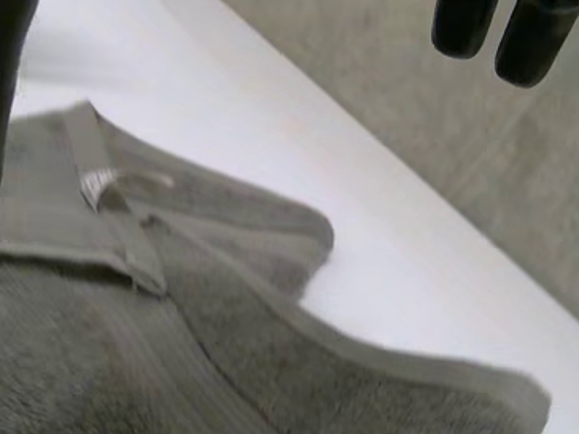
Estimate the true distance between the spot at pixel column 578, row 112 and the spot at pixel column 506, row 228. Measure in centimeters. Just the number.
13.2
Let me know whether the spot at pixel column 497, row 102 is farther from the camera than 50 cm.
Yes
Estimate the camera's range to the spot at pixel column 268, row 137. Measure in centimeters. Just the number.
56.2
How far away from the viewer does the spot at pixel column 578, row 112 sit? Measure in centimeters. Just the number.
59.8
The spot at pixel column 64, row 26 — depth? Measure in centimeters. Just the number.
52.0
